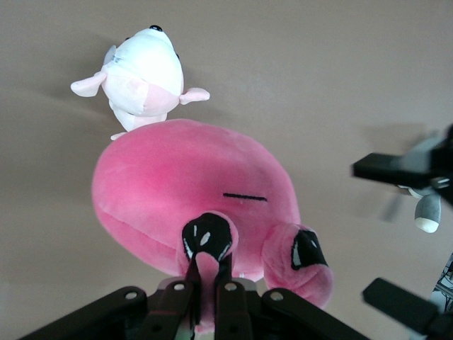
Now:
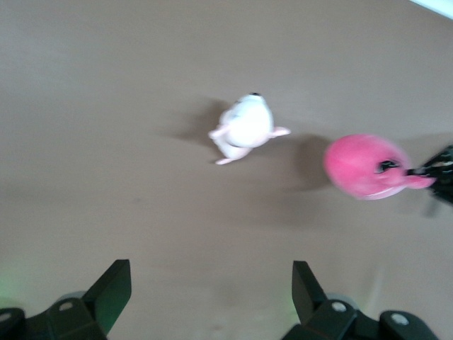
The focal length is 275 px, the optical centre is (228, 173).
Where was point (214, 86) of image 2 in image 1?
[110, 19]
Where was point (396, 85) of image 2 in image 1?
[368, 55]
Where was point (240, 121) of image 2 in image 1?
[123, 67]
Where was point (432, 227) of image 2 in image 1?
[389, 231]
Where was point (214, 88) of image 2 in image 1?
[110, 21]
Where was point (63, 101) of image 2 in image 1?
out of view
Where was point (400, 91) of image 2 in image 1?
[373, 64]
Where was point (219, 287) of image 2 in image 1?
hidden
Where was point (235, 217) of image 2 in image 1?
hidden
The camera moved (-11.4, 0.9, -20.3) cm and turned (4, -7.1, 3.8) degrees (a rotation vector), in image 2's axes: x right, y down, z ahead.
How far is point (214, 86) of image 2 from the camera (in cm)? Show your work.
In image 1: (110, 19)
Lens distortion: small
Corrected for the turn = (110, 19) rotated by (-4, 7.1, -3.8) degrees = (143, 56)
Parallax in x = 143 − 214 = -71 px
Pixels from centre = 143 − 228 = -85 px
Depth = (focal length × move right − pixels from centre × move ahead) ÷ parallax = (275 × (-11.4) − (-85) × (-20.3)) ÷ (-71) = (-3135 − 1725.5) ÷ (-71) = -4860.5 ÷ (-71) = 68.5 cm
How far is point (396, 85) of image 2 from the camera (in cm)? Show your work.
In image 1: (368, 55)
Lens distortion: small
Corrected for the turn = (368, 55) rotated by (-4, 7.1, -3.8) degrees = (401, 59)
Parallax in y = 59 − 85 = -26 px
Pixels from centre = 59 − 173 = -114 px
Depth = (focal length × move down − pixels from centre × move ahead) ÷ parallax = (275 × 0.9 − (-114) × (-20.3)) ÷ (-26) = (247.5 − 2314.2) ÷ (-26) = -2066.7 ÷ (-26) = 79.5 cm
